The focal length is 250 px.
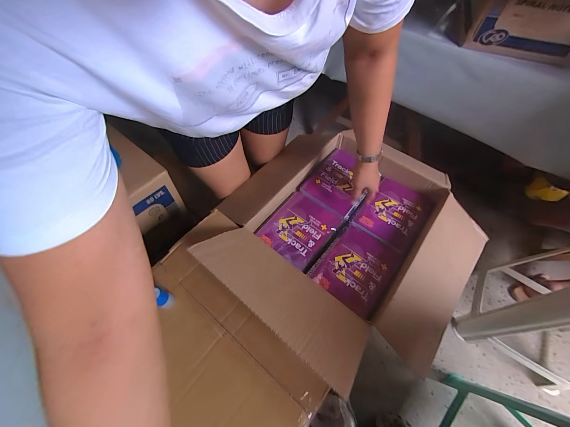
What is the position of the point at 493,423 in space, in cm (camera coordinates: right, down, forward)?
(84.4, 85.0, 101.5)

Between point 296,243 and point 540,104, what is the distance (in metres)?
1.055

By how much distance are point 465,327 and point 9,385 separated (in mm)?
1417

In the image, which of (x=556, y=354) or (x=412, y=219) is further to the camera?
(x=556, y=354)

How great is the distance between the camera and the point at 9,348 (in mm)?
433

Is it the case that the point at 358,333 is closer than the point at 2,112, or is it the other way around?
the point at 2,112

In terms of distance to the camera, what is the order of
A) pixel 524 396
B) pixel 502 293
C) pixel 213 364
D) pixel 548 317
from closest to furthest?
pixel 213 364 < pixel 548 317 < pixel 524 396 < pixel 502 293

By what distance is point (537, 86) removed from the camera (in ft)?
2.981

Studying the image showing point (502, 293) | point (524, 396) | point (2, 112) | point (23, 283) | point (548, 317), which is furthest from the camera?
point (502, 293)

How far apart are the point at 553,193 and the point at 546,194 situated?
0.092ft

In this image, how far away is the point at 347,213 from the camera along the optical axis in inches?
26.70

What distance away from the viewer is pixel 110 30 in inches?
5.75

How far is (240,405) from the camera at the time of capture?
0.404 meters

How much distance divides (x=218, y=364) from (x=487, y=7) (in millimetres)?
1234

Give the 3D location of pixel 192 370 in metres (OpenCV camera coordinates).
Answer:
(-0.155, 0.264, 0.423)

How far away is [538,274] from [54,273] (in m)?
1.857

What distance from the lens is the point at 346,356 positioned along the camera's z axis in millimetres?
388

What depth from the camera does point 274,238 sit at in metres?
0.633

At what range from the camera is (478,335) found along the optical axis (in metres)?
1.032

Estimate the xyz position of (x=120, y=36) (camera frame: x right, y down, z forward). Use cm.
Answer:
(-9.9, -10.7, 15.2)

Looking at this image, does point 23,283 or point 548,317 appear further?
point 548,317

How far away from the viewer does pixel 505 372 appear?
43.08 inches

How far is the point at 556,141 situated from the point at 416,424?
119.1 centimetres
